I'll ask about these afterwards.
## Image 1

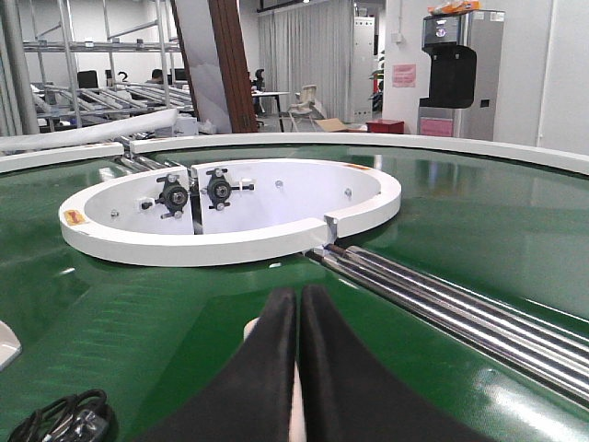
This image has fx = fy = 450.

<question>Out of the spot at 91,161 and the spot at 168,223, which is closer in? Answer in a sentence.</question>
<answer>When the spot at 91,161 and the spot at 168,223 are compared by distance to the camera, the closer is the spot at 168,223.</answer>
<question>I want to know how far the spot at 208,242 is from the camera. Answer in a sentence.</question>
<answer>The camera sees the spot at 208,242 at a depth of 62.3 centimetres.</answer>
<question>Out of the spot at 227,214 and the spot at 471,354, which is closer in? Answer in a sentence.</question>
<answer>The spot at 227,214 and the spot at 471,354 differ in depth, and the closer of them is the spot at 471,354.</answer>
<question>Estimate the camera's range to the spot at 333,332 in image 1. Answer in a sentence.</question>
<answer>Looking through the camera, the spot at 333,332 in image 1 is about 9.2 centimetres away.</answer>
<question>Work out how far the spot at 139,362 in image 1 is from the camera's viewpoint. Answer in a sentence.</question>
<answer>The camera is separated from the spot at 139,362 in image 1 by 43.3 centimetres.</answer>
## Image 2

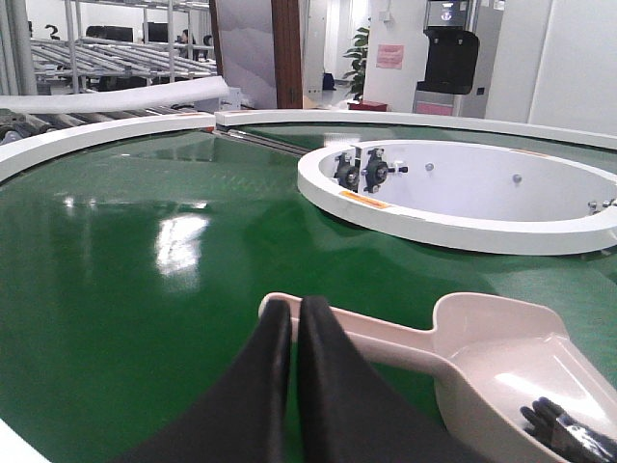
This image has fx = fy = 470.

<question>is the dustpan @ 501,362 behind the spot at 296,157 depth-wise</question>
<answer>no</answer>
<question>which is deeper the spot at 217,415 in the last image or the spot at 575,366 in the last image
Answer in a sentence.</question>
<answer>When the spot at 217,415 in the last image and the spot at 575,366 in the last image are compared by camera distance, the farther is the spot at 575,366 in the last image.</answer>
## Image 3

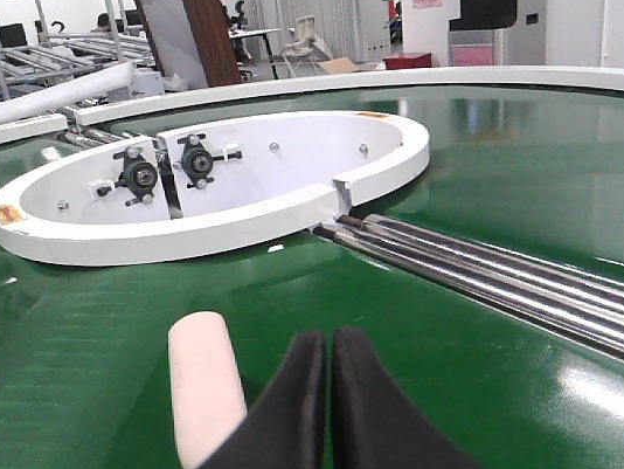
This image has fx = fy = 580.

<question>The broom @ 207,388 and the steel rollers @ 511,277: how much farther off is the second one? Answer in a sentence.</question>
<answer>Seen from the camera, the steel rollers @ 511,277 lies further off than the broom @ 207,388 by about 19.2 centimetres.</answer>
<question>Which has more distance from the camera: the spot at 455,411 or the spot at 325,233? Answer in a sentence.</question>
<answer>From the camera's viewpoint, the farther of the spot at 325,233 and the spot at 455,411 is the spot at 325,233.</answer>
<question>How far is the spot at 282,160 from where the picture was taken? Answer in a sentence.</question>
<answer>The camera is separated from the spot at 282,160 by 115.3 centimetres.</answer>
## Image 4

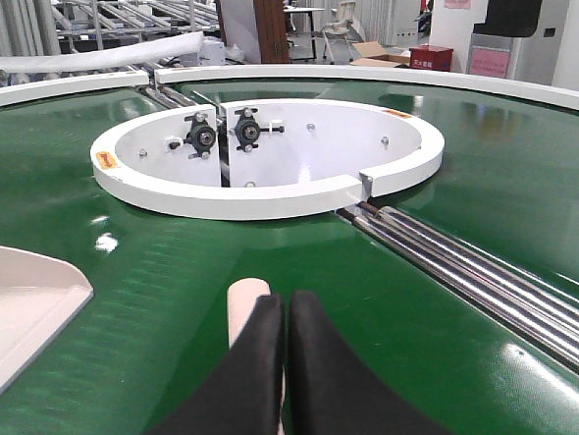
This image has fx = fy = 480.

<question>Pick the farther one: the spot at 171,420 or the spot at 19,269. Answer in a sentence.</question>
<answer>Of the spot at 171,420 and the spot at 19,269, the camera is farther from the spot at 19,269.</answer>
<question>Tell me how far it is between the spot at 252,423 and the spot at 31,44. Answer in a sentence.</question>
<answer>The distance of the spot at 252,423 from the spot at 31,44 is about 267.4 centimetres.</answer>
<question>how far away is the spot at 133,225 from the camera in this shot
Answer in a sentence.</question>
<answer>The estimated depth of the spot at 133,225 from the camera is 65.7 centimetres.</answer>
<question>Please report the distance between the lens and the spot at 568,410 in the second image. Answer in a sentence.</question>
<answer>The spot at 568,410 in the second image has a depth from the camera of 35.4 centimetres.</answer>
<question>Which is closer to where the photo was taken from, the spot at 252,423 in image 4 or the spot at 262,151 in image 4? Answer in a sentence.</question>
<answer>Of the spot at 252,423 in image 4 and the spot at 262,151 in image 4, the camera is closer to the spot at 252,423 in image 4.</answer>
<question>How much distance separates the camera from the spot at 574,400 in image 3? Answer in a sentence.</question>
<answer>From the lens, the spot at 574,400 in image 3 is about 36.0 centimetres away.</answer>
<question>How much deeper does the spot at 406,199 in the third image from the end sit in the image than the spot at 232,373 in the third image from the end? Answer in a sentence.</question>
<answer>From the viewpoint, the spot at 406,199 in the third image from the end is farther than the spot at 232,373 in the third image from the end by approximately 107.5 centimetres.</answer>
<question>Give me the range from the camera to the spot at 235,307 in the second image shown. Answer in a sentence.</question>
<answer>Looking through the camera, the spot at 235,307 in the second image shown is about 46.8 centimetres away.</answer>
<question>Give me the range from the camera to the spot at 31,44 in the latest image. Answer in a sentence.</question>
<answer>The spot at 31,44 in the latest image lies at roughly 228.8 centimetres from the camera.</answer>
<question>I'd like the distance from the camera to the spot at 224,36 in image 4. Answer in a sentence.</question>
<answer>The distance between the lens and the spot at 224,36 in image 4 is 239.0 centimetres.</answer>
